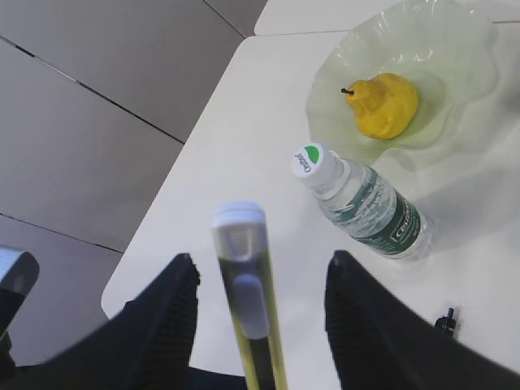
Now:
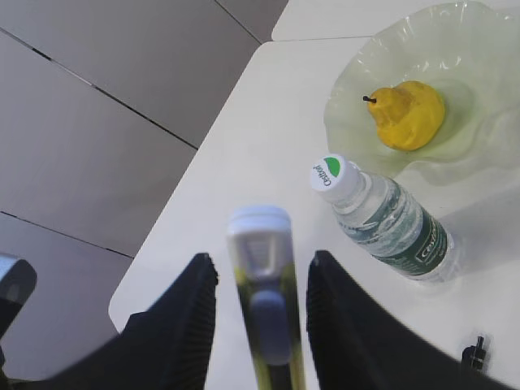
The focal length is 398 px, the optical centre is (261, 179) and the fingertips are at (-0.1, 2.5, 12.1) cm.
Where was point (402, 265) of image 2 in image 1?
[379, 244]
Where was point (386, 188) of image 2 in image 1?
[363, 174]
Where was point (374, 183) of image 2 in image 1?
[353, 169]
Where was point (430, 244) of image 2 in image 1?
[403, 225]
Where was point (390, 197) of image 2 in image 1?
[367, 182]
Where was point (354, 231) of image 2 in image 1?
[334, 214]
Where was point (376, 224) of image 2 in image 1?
[353, 206]
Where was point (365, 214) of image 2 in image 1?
[344, 198]
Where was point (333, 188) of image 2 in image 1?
[313, 174]
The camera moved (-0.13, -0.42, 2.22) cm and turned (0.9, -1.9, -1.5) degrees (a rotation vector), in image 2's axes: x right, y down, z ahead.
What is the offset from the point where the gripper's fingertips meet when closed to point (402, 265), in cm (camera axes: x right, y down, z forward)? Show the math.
Match in image 1: (379, 244)
Lens distortion: small, but the point shifts too little to triangulate reliably
Depth ≈ 34.0 cm
Right of the camera = (x - centre x) · depth / focal length = (402 - 261) · 34.0 / 398 = 12.0 cm
Down from the camera = (y - centre y) · depth / focal length = (265 - 179) · 34.0 / 398 = 7.3 cm
Offset = (right, down, depth) - fingertips = (12.0, 7.3, 34.0) - (-0.1, 2.5, 12.1) = (12.1, 4.8, 21.9) cm
If I closed now, would that point be between the fingertips? no
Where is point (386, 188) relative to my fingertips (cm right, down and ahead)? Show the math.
Match in image 1: (363, 174)
Lens distortion: small
With the camera's turn undone = (363, 174) rotated by (-0.9, 1.9, 1.5) degrees = (377, 183)
Shift in x = 377 - 386 = -9 px, too small to triangulate
Depth ≈ 30.2 cm
Right of the camera = (x - centre x) · depth / focal length = (386 - 261) · 30.2 / 398 = 9.5 cm
Down from the camera = (y - centre y) · depth / focal length = (188 - 179) · 30.2 / 398 = 0.7 cm
Offset = (right, down, depth) - fingertips = (9.5, 0.7, 30.2) - (-0.1, 2.5, 12.1) = (9.6, -1.8, 18.1) cm
If I closed now, would that point be between the fingertips? no
